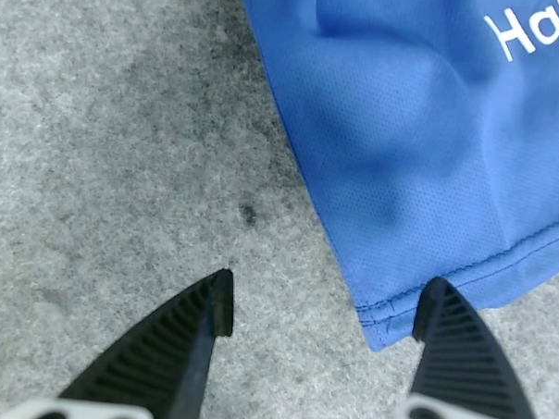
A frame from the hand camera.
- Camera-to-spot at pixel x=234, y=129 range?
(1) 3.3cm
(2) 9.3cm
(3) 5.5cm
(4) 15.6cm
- (4) 15.6cm
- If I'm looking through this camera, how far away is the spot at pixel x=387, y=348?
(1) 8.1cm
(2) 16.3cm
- (2) 16.3cm
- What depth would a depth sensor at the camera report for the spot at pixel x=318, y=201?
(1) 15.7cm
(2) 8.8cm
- (1) 15.7cm
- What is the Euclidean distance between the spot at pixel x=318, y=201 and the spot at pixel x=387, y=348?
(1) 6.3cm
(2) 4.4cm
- (1) 6.3cm
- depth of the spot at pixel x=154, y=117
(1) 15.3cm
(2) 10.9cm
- (1) 15.3cm
